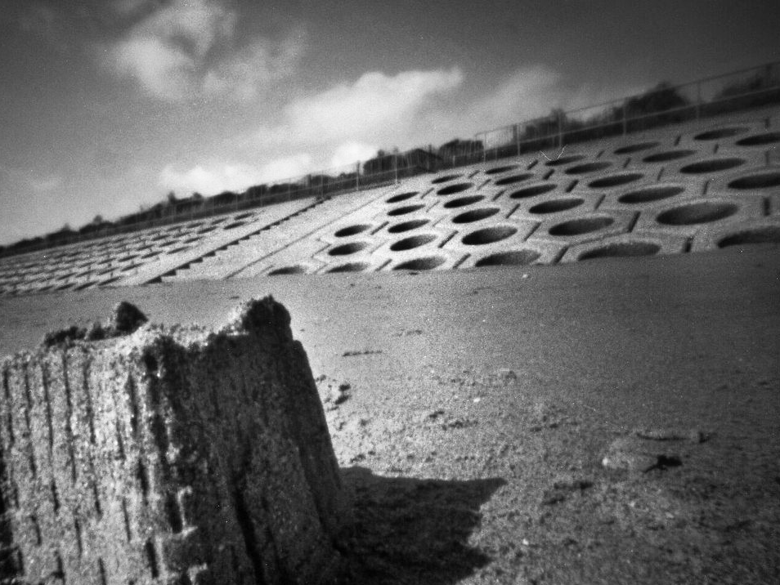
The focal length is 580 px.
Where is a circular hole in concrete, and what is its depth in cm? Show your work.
Pixel: (697, 213)
Edge pixels: (655, 218), (736, 207)
Apparent size = sqrt((736 - 655)**2 + (218 - 207)**2) = 82 px
True size ~ 48.0 cm
Distance = focal length * true size / apparent size = 580 * 48.0 / 82 = 339.5 cm
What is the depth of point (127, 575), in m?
0.633
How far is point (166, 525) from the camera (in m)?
0.621
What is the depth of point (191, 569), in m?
0.623
